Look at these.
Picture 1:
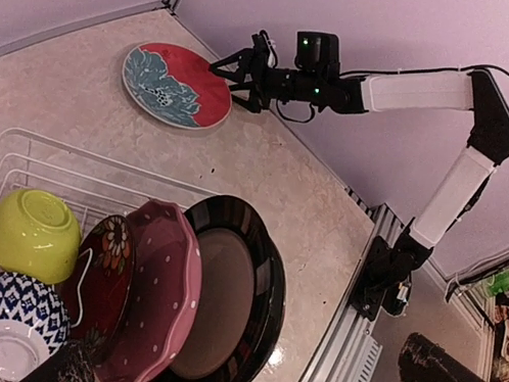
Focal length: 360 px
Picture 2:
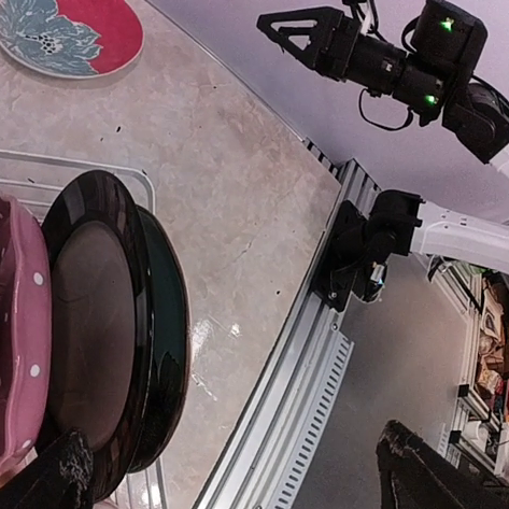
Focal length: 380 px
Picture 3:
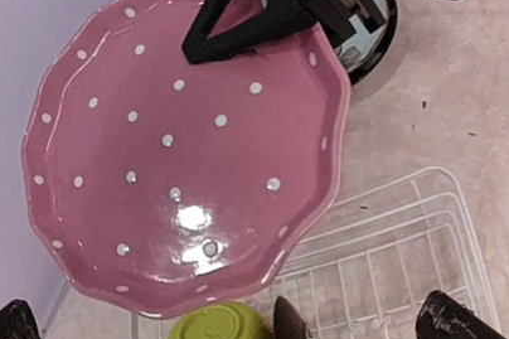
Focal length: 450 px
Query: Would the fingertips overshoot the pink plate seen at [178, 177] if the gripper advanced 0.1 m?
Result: no
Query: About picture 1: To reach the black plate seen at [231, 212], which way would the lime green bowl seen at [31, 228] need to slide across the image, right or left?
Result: right
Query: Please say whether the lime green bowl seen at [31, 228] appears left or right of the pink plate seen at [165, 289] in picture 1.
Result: left
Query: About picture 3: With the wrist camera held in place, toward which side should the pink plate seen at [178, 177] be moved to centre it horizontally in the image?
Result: right
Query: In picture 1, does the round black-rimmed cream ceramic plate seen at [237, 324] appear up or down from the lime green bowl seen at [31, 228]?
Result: down
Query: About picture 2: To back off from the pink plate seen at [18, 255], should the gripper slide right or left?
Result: right
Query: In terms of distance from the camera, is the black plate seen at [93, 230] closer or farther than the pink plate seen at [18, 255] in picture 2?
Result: farther
